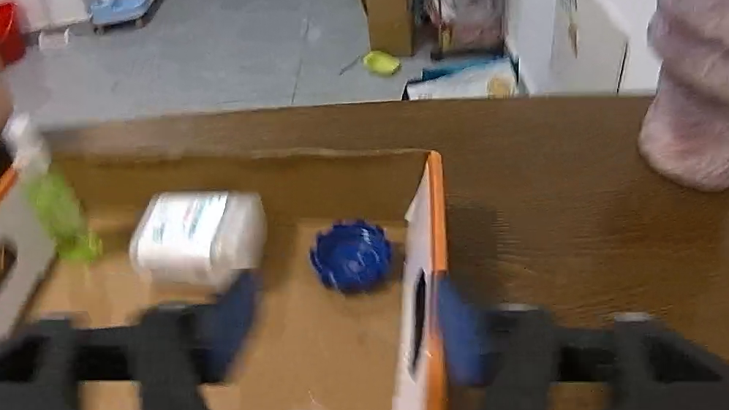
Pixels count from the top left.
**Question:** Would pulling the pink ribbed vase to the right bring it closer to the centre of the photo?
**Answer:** no

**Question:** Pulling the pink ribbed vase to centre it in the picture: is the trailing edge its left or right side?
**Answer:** right

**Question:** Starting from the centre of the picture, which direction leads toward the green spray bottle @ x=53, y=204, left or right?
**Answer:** left

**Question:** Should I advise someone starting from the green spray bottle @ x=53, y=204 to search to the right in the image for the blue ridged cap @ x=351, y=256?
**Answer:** yes

